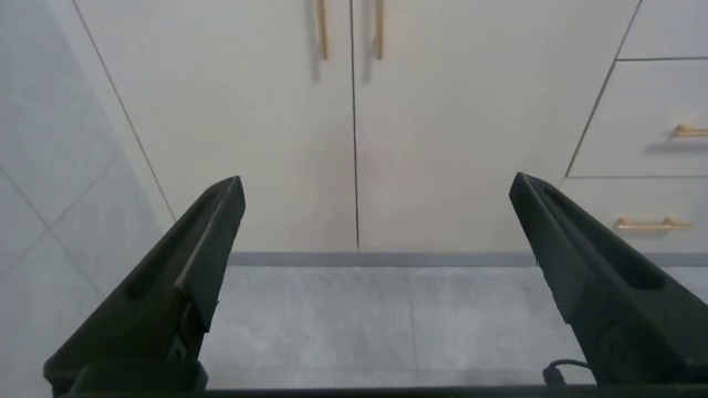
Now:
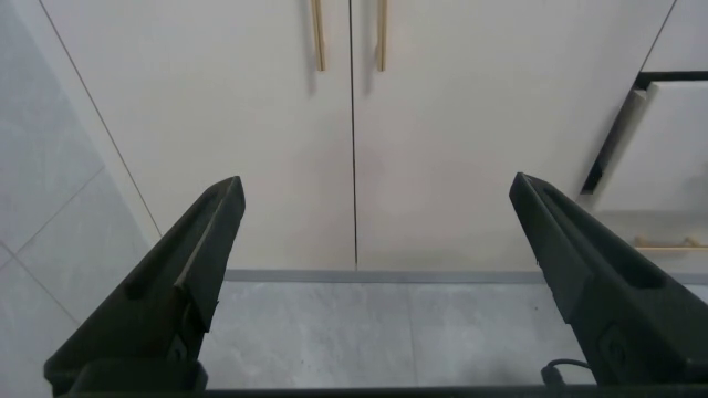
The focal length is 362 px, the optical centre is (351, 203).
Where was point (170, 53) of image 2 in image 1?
[188, 45]
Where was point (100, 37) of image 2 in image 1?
[124, 31]
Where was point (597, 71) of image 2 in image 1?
[577, 59]
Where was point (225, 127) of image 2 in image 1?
[236, 114]
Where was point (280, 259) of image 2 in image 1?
[286, 242]
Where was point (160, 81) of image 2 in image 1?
[178, 71]
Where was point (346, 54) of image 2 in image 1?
[348, 45]
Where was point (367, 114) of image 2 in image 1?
[367, 101]
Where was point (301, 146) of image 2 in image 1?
[306, 132]
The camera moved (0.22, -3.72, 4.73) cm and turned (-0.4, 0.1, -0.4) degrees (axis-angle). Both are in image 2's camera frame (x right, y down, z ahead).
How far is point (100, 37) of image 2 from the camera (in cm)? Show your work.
Same point in image 1: (124, 31)
Lens distortion: small
Corrected for the turn = (124, 31) rotated by (0.4, -0.1, 0.4) degrees = (124, 26)
Shift in x = 124 - 100 = 24 px
Pixels from centre = 124 - 351 = -227 px
Depth = (focal length * move right - pixels from centre * move ahead) / shift = (362 * 0.22 - (-227) * 4.73) / 24 = (79.64 - (-1073.71)) / 24 = 1153.35 / 24 = 48.1 cm
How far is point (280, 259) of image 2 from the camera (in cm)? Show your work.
Same point in image 1: (286, 242)
Lens distortion: small
Corrected for the turn = (286, 242) rotated by (0.4, -0.1, 0.4) degrees = (285, 239)
Shift in y = 239 - 259 = -20 px
Pixels from centre = 239 - 203 = 36 px
Depth = (focal length * move down - pixels from centre * move ahead) / shift = (362 * (-3.72) - 36 * 4.73) / (-20) = (-1346.64 - 170.28) / (-20) = -1516.92 / (-20) = 75.8 cm
